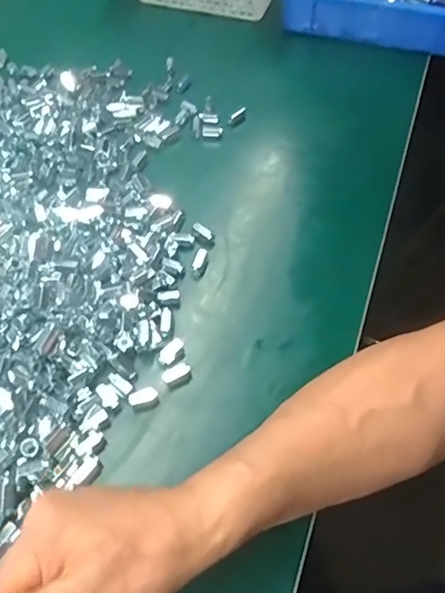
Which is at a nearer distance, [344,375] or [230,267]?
[344,375]

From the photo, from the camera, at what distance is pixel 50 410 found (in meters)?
0.404

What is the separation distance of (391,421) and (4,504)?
0.255 meters

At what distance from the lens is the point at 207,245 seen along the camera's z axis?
49.3 centimetres

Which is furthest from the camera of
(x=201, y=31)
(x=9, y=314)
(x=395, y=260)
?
(x=395, y=260)

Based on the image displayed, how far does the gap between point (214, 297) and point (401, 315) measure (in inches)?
31.39

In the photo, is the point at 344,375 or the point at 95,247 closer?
the point at 344,375

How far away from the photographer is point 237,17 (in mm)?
655

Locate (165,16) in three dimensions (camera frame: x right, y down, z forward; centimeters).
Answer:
(-7.7, -37.7, 69.7)

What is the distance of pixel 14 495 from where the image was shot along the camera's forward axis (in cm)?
37.7

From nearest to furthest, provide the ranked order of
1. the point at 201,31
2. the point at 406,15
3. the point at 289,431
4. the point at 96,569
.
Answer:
the point at 96,569 < the point at 289,431 < the point at 406,15 < the point at 201,31

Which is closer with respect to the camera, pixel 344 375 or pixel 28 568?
pixel 28 568

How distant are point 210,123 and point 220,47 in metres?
0.201

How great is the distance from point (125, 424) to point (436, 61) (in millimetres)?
543

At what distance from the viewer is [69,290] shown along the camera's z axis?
1.416 feet

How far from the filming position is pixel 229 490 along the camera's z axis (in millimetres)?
312

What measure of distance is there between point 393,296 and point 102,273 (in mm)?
818

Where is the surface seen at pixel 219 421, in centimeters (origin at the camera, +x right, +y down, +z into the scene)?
(-0.2, 9.3, 42.2)

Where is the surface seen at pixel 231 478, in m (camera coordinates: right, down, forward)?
(0.005, 0.101, 0.317)

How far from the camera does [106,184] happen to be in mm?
519

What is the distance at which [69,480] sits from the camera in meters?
0.390

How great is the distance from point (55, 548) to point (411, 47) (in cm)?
61.0

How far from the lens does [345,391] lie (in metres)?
0.363
